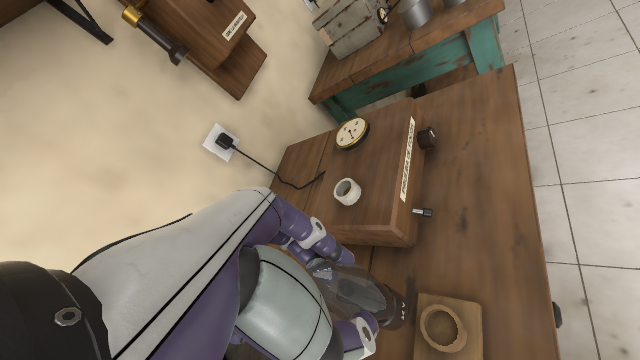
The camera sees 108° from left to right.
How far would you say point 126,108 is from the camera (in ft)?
1.754

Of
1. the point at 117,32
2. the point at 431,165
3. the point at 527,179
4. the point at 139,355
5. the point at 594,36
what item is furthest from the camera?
the point at 594,36

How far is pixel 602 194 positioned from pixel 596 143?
240 millimetres

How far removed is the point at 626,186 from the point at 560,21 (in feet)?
3.684

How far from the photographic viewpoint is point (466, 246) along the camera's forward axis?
314 millimetres

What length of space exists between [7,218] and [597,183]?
1681 millimetres

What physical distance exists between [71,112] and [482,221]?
75.9 centimetres

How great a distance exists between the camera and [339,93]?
3.129 ft

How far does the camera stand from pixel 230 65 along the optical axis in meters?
0.717

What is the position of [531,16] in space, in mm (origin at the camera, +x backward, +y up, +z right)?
(-1526, 1065, 1378)

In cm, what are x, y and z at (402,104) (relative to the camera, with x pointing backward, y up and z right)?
(-42.9, 13.8, 15.1)

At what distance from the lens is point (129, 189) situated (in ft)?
1.704

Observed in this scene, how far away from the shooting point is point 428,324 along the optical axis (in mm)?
282

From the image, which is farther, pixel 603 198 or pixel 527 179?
pixel 603 198

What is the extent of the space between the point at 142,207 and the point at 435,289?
1.982 ft

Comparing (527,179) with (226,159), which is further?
(226,159)

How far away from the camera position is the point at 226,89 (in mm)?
704

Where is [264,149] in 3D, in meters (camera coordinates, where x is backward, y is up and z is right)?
(-0.789, 0.103, -0.187)

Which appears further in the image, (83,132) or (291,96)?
(291,96)

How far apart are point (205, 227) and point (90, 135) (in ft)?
2.006

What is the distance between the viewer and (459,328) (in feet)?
0.833

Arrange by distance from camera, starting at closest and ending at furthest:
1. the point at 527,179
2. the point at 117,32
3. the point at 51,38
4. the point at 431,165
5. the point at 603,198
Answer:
the point at 527,179
the point at 431,165
the point at 51,38
the point at 117,32
the point at 603,198

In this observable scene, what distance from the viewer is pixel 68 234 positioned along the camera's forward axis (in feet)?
1.460
